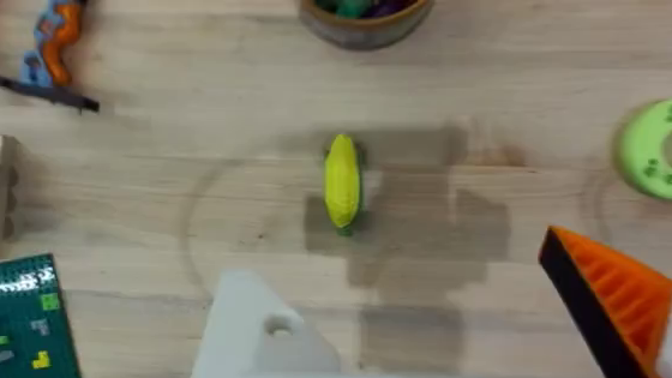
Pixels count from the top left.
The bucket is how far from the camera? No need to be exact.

Maybe 32 cm.

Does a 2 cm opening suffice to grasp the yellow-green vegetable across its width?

no

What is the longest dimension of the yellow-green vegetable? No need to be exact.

Approximately 9 cm.

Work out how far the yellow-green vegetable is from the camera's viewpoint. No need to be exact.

Roughly 39 cm from the viewpoint.

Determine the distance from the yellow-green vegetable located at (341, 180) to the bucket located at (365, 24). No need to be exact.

I get 13 cm.

